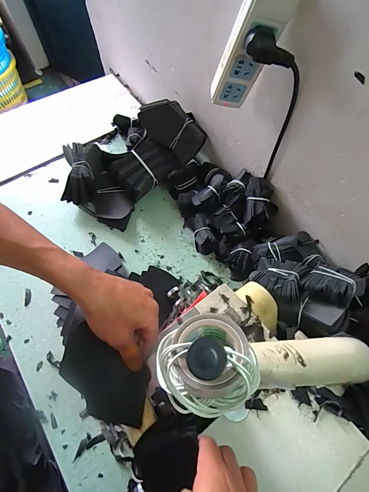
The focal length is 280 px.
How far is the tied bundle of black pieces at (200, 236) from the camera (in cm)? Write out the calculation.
Opposite edges: (192, 215), (211, 254)
Physical size: about 9.1 cm
Size in the image = sqrt((211 - 192)^2 + (254 - 215)^2) = 43 px
Depth = focal length * physical size / size in the image = 280 * 9.1 / 43 = 59.3 cm
